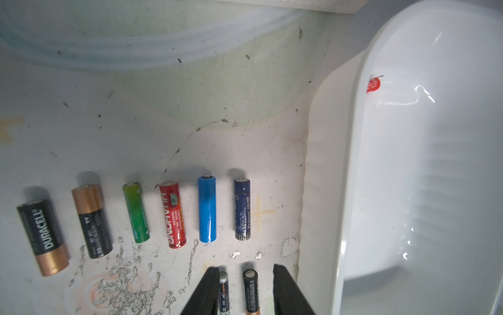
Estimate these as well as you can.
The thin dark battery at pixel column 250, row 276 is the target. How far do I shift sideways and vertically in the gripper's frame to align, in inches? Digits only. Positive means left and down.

-0.1, 2.6

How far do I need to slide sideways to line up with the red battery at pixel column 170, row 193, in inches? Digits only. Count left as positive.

2.2

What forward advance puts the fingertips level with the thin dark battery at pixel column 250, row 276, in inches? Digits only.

1.5

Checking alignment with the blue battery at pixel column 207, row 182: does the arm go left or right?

left

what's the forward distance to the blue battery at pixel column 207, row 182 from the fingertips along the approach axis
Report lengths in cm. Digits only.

5.2

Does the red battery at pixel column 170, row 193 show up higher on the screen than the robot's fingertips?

yes

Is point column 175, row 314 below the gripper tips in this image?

yes

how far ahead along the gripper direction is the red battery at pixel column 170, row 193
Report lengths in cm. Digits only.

4.4

